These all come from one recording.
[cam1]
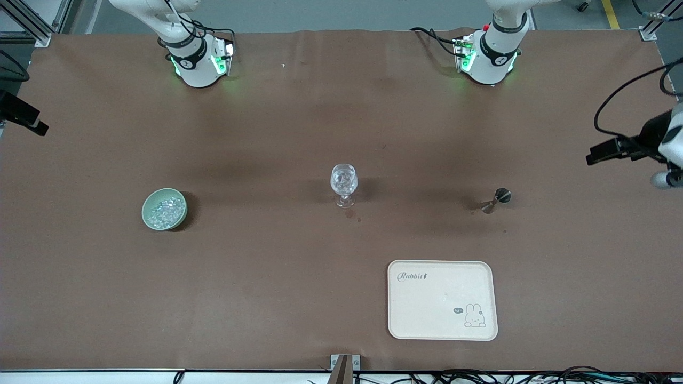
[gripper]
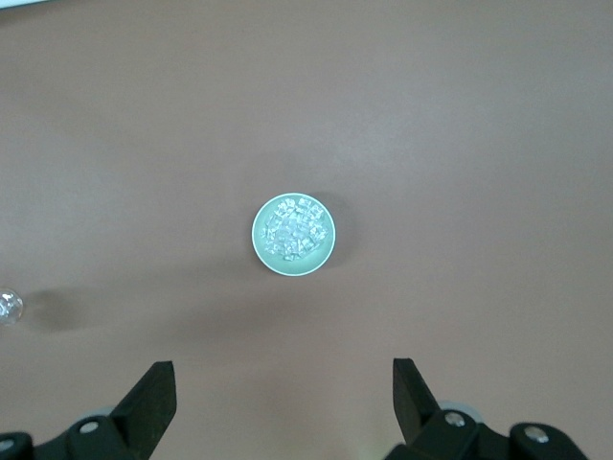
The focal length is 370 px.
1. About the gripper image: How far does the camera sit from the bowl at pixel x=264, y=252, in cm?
Depth: 61.7 cm.
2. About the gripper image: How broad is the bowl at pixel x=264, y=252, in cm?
About 13.6 cm across.
